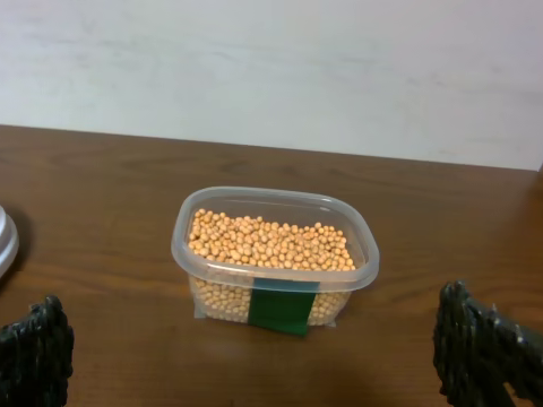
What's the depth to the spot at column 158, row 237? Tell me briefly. Roughly 14.9in.
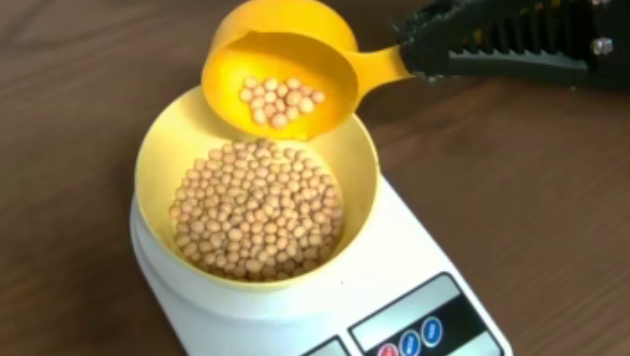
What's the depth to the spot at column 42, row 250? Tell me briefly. Roughly 13.4in.
